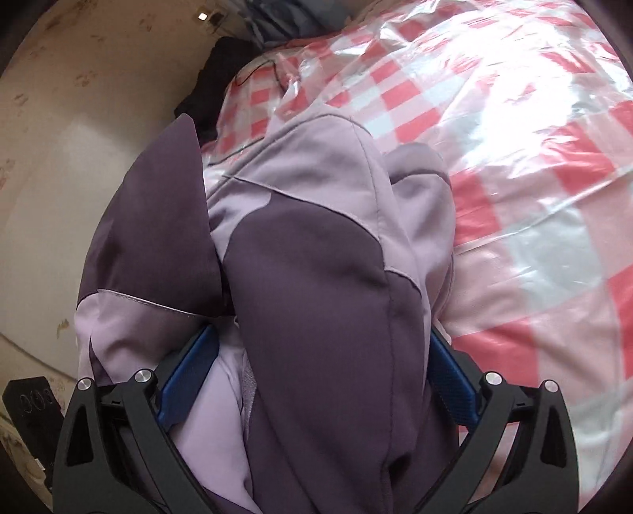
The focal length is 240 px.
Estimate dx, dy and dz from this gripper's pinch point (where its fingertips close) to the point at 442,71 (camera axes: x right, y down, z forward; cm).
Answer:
(16.8, -28.6, 9.2)

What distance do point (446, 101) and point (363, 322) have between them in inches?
9.47

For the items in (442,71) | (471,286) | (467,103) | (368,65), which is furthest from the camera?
(368,65)

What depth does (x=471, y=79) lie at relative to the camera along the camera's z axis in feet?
0.58

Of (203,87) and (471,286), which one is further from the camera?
(203,87)

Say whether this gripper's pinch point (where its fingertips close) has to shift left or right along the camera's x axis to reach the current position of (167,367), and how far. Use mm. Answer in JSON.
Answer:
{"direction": "left", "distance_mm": 55}

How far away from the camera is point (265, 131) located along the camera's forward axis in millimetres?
557

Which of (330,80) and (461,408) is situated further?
(330,80)

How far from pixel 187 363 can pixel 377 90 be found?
401mm

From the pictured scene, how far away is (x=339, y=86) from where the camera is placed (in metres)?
0.42

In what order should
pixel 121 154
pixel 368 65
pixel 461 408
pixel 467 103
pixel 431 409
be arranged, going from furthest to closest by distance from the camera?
pixel 121 154 → pixel 368 65 → pixel 467 103 → pixel 431 409 → pixel 461 408

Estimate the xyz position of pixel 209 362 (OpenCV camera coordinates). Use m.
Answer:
(-0.048, 0.047, 0.095)

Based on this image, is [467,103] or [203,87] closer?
[467,103]

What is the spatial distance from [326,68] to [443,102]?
15.96 inches

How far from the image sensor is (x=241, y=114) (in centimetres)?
59.3

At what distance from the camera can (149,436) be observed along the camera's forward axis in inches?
1.50

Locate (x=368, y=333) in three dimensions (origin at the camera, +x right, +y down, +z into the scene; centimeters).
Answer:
(1.8, 2.6, 8.1)

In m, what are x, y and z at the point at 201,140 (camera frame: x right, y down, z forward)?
(-0.350, -0.359, 0.624)

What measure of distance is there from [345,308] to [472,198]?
12.0 cm

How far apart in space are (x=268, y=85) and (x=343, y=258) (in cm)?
70.3

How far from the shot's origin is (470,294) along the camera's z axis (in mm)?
115

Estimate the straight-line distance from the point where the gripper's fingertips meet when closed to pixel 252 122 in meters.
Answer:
0.63

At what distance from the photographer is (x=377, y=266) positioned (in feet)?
0.28

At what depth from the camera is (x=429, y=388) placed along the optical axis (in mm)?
88

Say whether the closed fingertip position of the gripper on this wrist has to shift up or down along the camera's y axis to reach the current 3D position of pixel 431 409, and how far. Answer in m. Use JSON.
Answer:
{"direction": "down", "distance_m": 0.029}

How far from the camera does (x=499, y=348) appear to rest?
0.310 ft

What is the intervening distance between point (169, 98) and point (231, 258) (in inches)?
45.60
